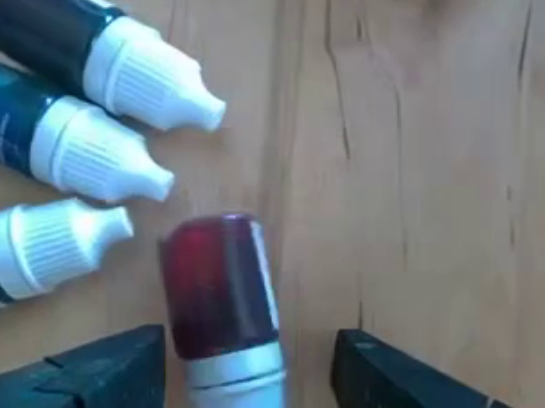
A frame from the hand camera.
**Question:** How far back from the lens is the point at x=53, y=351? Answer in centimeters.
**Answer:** About 11.4 centimeters

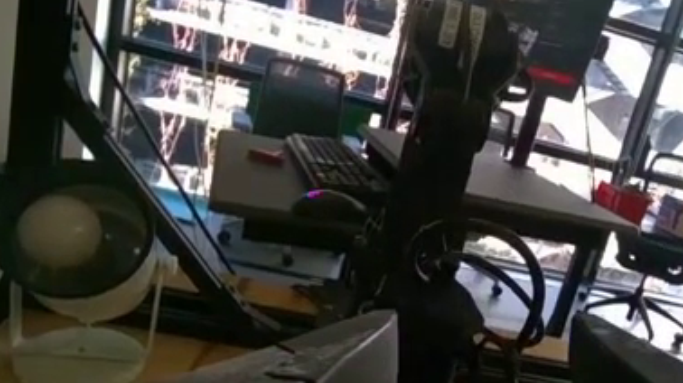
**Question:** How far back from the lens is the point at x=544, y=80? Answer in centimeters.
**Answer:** About 104.3 centimeters

